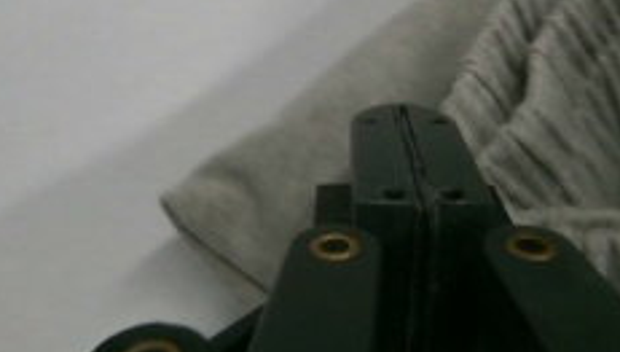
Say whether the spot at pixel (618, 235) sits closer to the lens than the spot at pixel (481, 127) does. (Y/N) Y
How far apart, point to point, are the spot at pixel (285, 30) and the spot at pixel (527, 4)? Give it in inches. The distance is about 3 in.
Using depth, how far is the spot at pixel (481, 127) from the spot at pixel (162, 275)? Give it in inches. 4 in or so.
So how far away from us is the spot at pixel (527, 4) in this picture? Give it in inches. Its depth is about 7 in.
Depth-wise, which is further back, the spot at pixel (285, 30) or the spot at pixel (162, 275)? It's the spot at pixel (285, 30).
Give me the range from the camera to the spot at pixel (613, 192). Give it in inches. 7 in from the camera.
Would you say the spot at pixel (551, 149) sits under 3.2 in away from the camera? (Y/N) N
